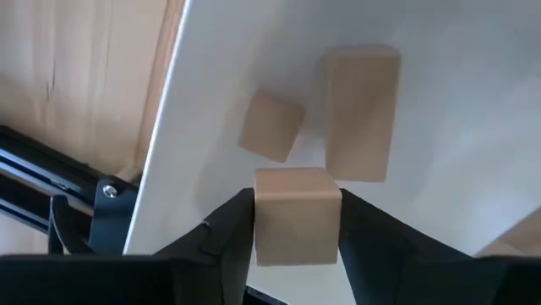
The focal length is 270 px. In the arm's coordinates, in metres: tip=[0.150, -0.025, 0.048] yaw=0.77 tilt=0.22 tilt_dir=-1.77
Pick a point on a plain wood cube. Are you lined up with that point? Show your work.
Plain wood cube: at (295, 214)
Going straight down, the gripper lands at: (297, 202)
Gap right in the image ≈ 0.001 m
Gap up in the image ≈ 0.006 m, ignoring height (the point only appears below the landing spot because of the viewpoint)
Image right, in the arm's axes = (cos(yaw), sin(yaw)) = (cos(0.77), sin(0.77)) = (0.718, 0.696)
Image up, in the arm's axes = (-sin(yaw), cos(yaw)) = (-0.696, 0.718)
Move = gap right × image right + gap up × image up = 0.001 × (0.718, 0.696) + 0.006 × (-0.696, 0.718) = (-0.003, 0.005) m
New position = tip + move = (0.150, -0.025) + (-0.003, 0.005) = (0.147, -0.020) m
Distance to move = √((-0.003)² + 0.005²) = 0.006 m
Lined up (within 0.02 m)? 0.006 < 0.02, so yes
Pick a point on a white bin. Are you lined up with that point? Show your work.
White bin: at (457, 101)
Going straight down, the gripper lands at: (297, 202)
Gap right in the image ≈ 0.077 m
Gap up in the image ≈ 0.026 m
Image right, in the arm's axes = (cos(yaw), sin(yaw)) = (cos(0.77), sin(0.77)) = (0.718, 0.696)
Image up, in the arm's axes = (-sin(yaw), cos(yaw)) = (-0.696, 0.718)
Move = gap right × image right + gap up × image up = 0.077 × (0.718, 0.696) + 0.026 × (-0.696, 0.718) = (0.037, 0.072) m
New position = tip + move = (0.150, -0.025) + (0.037, 0.072) = (0.187, 0.047) m
Distance to move = √(0.037² + 0.072²) = 0.081 m
Lined up (within 0.02 m)? 0.081 ≥ 0.02, so no
